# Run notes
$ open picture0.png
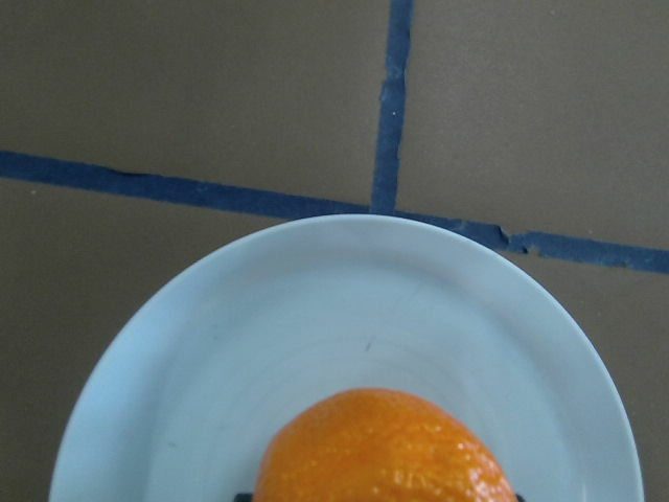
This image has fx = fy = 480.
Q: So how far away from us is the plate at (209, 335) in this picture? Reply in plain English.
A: I'd estimate 16.5 cm.
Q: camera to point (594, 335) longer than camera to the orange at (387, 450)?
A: yes
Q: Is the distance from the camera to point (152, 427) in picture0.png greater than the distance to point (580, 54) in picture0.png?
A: no
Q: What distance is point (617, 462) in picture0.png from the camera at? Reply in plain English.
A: Looks like 16.4 cm.
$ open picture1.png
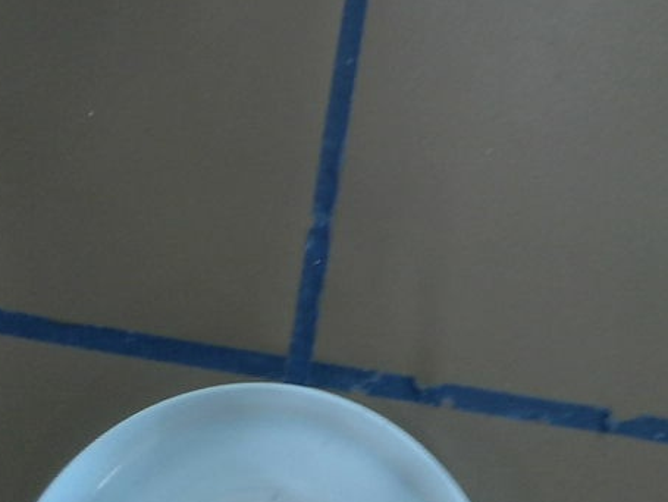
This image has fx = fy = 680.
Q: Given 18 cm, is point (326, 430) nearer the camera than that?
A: no
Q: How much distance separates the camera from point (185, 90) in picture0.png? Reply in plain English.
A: Its depth is about 18.3 cm.
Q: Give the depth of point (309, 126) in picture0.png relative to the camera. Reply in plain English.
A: Close to 18.6 cm.
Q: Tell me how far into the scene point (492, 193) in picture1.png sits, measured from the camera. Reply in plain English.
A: That's 28.3 cm.
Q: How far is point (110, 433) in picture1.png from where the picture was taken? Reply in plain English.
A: It's 25.5 cm away.
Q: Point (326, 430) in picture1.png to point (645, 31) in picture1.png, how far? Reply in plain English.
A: Around 21.6 cm.
